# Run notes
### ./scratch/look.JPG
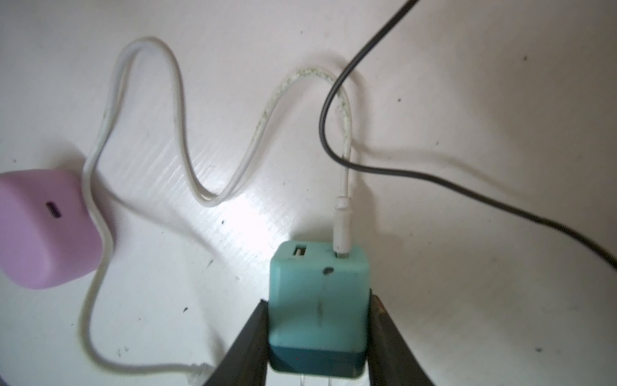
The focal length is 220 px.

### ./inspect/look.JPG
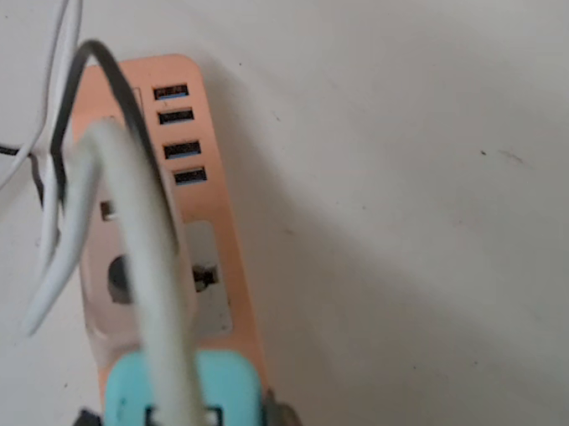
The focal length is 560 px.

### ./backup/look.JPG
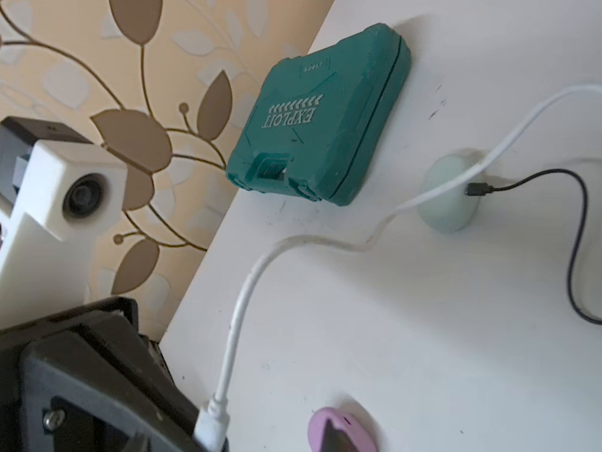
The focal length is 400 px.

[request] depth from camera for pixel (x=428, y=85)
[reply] About 44.2cm.
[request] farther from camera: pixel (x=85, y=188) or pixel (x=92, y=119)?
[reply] Pixel (x=92, y=119).
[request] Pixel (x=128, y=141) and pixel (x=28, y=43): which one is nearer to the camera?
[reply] Pixel (x=28, y=43).
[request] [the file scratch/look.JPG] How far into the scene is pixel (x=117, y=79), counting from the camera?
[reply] About 11.0cm.
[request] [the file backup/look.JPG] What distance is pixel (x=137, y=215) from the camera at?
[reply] About 63.4cm.
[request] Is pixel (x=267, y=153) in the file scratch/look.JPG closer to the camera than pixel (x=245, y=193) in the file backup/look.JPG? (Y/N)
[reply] Y.
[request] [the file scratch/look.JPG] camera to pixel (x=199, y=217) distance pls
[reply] About 11.5cm.
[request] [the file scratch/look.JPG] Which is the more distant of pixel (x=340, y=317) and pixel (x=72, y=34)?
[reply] Pixel (x=72, y=34).
